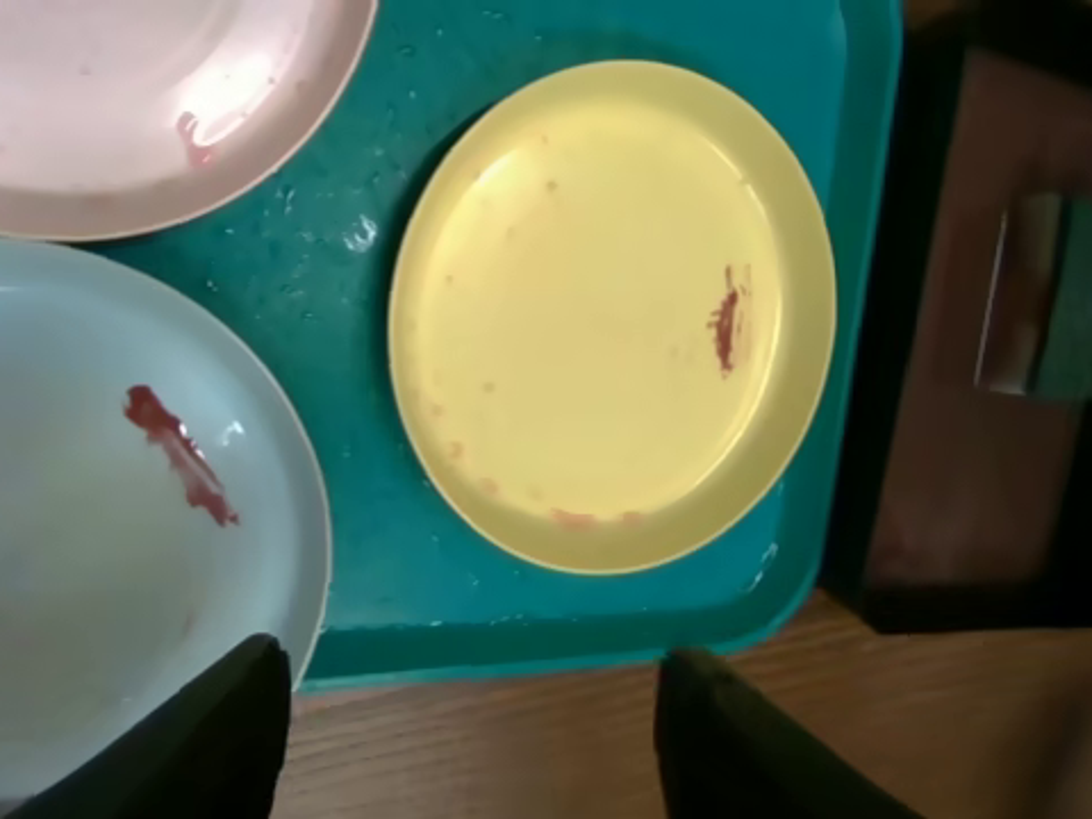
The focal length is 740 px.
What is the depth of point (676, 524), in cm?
30.4
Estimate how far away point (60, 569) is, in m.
0.230
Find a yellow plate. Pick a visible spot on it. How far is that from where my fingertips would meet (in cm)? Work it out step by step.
Where the fingertips would meet: pixel (467, 673), depth ~ 9.5 cm
Yellow plate: pixel (615, 294), depth ~ 28.7 cm
Forward = object depth - fingertip depth = 28.7 - 9.5 = 19.2 cm
Right of the fingertips ~ 5.5 cm
Down from the fingertips ~ -7.9 cm
Distance = sqrt(forward**2 + right**2 + down**2) = sqrt(19.2**2 + 5.5**2 + (-7.9)**2) = 21.5 cm
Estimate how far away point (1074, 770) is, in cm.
45.0
